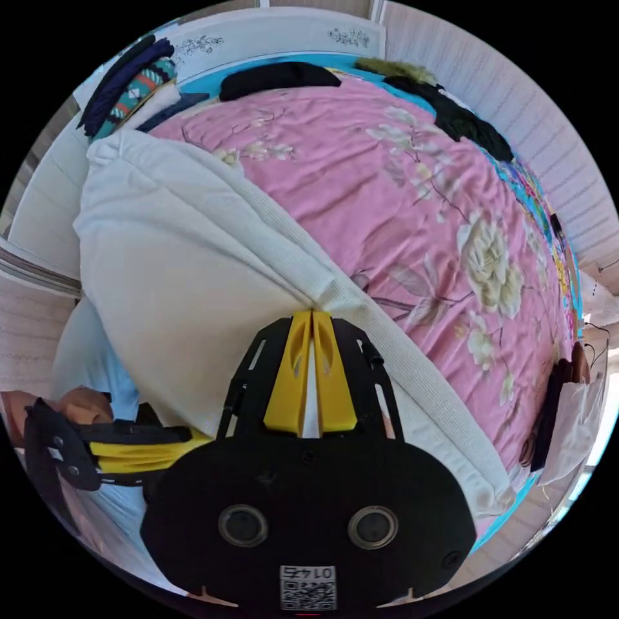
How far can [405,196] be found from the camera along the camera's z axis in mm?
183

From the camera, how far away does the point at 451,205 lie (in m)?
0.188

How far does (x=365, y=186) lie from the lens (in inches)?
7.00

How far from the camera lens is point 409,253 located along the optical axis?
16.8cm

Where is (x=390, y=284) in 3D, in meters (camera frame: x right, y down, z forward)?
(0.077, -0.031, 0.161)

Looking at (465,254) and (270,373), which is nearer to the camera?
(270,373)

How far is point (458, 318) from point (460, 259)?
3.17 inches

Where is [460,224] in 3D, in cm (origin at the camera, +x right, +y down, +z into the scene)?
(21.4, -13.2, 18.3)

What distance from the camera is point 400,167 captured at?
7.40 inches

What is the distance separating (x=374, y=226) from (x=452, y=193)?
186mm

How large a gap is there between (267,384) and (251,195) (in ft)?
0.568

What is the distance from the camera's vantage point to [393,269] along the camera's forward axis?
0.164m

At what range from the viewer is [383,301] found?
15.9 cm

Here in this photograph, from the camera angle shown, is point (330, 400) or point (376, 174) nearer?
point (330, 400)

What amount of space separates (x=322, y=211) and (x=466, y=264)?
7.59 inches

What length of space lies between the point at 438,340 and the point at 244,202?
237mm

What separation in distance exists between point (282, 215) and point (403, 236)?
0.427ft

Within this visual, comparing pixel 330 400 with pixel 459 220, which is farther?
pixel 459 220

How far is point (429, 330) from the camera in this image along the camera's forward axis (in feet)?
0.513

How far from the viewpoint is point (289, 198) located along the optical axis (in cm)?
16.5

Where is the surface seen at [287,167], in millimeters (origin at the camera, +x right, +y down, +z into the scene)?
(-27, -177, 170)
